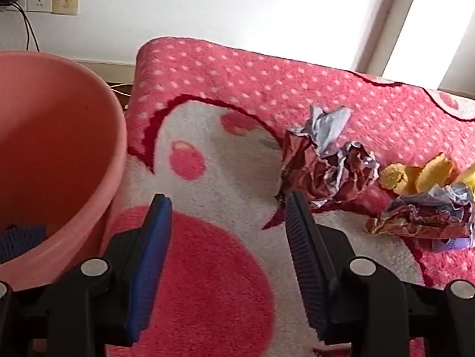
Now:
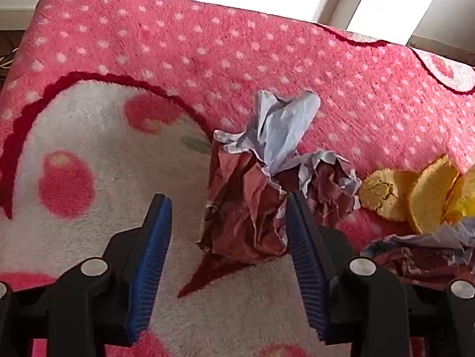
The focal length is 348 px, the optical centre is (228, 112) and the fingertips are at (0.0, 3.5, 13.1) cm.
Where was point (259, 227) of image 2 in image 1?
[315, 181]
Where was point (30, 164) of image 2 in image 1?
[163, 145]
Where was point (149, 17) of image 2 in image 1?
[229, 63]
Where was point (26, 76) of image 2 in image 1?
[152, 93]
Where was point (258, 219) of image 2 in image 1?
[314, 176]
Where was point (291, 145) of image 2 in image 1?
[332, 138]
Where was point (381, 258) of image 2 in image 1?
[394, 211]
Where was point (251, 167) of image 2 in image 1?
[309, 147]
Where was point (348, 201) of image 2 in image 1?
[370, 170]
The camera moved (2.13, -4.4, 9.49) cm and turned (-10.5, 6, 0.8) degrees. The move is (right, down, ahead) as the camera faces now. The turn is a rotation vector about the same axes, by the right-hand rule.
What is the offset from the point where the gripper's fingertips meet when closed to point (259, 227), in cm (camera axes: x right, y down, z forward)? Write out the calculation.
Same point in image 1: (315, 181)
Lens distortion: small
Corrected for the turn = (315, 181) rotated by (10.5, -6, -0.8) degrees = (276, 115)
Disparity in y = 115 − 227 = -112 px
Pixels from centre = 115 − 112 = 3 px
Depth = (focal length × move down − pixels from centre × move ahead) ÷ disparity = (348 × (-4.4) − 3 × 9.49) ÷ (-112) = (-1531.2 − 28.47) ÷ (-112) = -1559.67 ÷ (-112) = 13.9 cm
Right of the camera ≈ 1.3 cm
Down from the camera ≈ 4.8 cm
Offset = (right, down, depth) − fingertips = (1.3, 4.8, 13.9) − (0.0, 3.5, 13.1) = (1.3, 1.3, 0.8) cm
Between the fingers? maybe
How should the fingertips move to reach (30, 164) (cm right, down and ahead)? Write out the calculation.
Same point in image 1: (163, 145)
Lens distortion: too large to triangulate
Depth by eye ≈ 14.2 cm
Right of the camera ≈ -9.2 cm
Down from the camera ≈ 2.4 cm
Offset = (right, down, depth) − fingertips = (-9.2, 2.4, 14.2) − (0.0, 3.5, 13.1) = (-9.2, -1.1, 1.1) cm
Between the fingers? no
